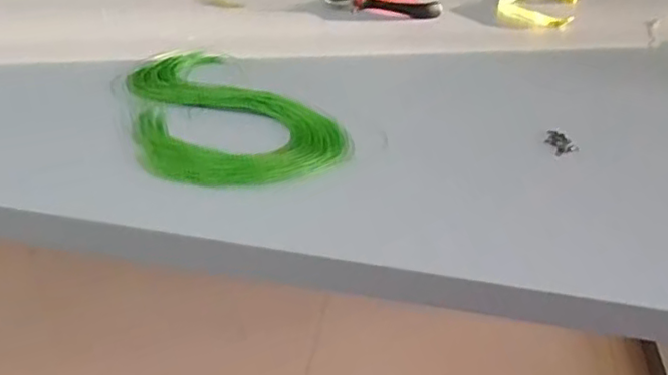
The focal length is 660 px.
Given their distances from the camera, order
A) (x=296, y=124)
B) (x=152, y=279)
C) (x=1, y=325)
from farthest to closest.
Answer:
(x=152, y=279) > (x=1, y=325) > (x=296, y=124)

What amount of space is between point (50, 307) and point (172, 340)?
0.675 ft

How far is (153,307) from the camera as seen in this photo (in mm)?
1148

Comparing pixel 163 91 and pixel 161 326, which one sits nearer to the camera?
pixel 163 91

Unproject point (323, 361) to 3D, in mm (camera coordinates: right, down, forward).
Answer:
(-18, 314, 1201)

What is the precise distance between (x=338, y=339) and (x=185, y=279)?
29.2 centimetres

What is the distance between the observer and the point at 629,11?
822 mm

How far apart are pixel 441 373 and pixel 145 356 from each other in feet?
1.70

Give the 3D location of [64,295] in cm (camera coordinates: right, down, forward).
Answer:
(-43.7, 17.5, 109.3)

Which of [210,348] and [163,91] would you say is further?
[210,348]

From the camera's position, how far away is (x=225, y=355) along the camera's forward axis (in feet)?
3.89

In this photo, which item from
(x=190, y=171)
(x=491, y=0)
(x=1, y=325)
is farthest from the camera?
(x=1, y=325)

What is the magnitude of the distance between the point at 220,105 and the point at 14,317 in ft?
2.51

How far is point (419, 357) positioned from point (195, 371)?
15.56 inches

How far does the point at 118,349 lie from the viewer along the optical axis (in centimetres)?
112.7

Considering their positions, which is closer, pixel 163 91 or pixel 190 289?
pixel 163 91

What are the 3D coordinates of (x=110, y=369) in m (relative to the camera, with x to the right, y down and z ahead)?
(-0.370, 0.303, 1.117)

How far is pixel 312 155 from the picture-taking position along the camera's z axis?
0.43 meters

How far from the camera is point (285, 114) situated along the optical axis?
0.47 metres

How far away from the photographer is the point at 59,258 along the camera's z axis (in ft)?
3.58

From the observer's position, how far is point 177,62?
1.719ft

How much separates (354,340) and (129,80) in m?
0.81

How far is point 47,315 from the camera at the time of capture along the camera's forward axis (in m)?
1.08
